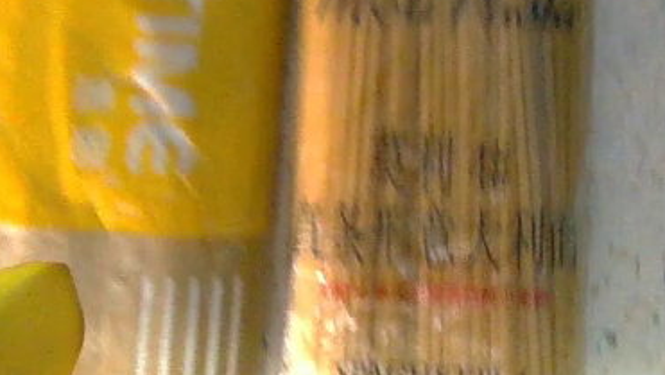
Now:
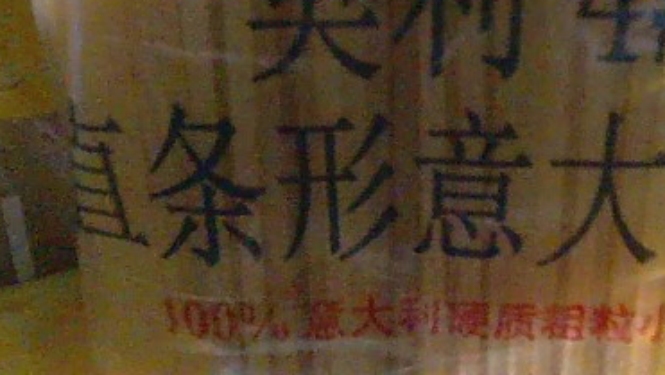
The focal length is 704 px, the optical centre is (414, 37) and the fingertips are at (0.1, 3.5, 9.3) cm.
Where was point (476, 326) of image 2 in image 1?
[439, 298]
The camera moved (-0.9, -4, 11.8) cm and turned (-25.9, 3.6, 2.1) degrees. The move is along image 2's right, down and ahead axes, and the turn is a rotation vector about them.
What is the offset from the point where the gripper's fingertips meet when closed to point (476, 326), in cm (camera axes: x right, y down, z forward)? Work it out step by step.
Match in image 1: (439, 298)
Lens distortion: small
With the camera's turn undone = (439, 298) rotated by (25.9, -3.6, -2.1) degrees = (397, -32)
Parallax in y = -32 − 326 = -358 px
Pixels from centre = -32 − 37 = -69 px
Depth = (focal length × move down − pixels from centre × move ahead) / parallax = (704 × (-4) − (-69) × 11.8) / (-358) = (-2816 − (-814.2)) / (-358) = -2001.8 / (-358) = 5.6 cm
Right of the camera = (x − centre x) × depth / focal length = (476 − 414) × 5.6 / 704 = 0.5 cm
Down from the camera = (y − centre y) × depth / focal length = (326 − 37) × 5.6 / 704 = 2.3 cm
Offset = (right, down, depth) − fingertips = (0.5, 2.3, 5.6) − (0.1, 3.5, 9.3) = (0.4, -1.2, -3.7) cm
Would closing now pinch that exact spot? no
